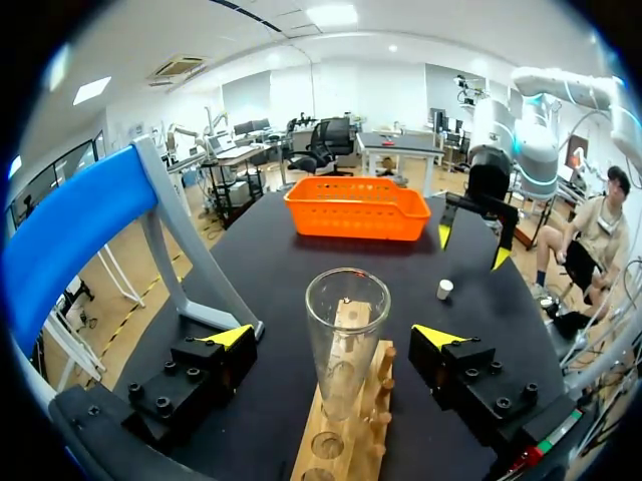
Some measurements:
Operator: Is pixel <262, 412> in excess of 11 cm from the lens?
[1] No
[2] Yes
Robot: [2]
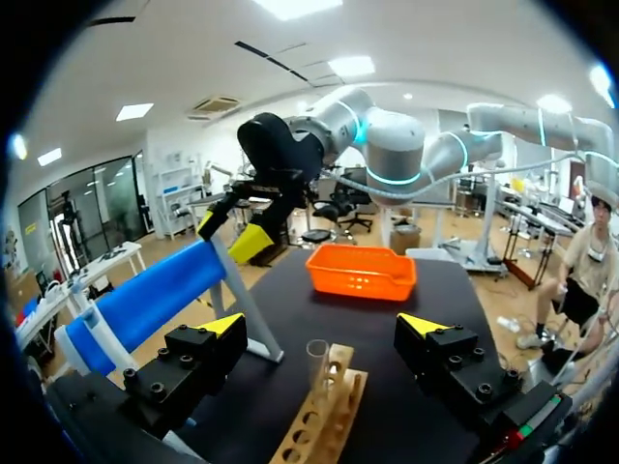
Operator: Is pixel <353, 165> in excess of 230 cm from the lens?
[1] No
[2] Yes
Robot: [2]
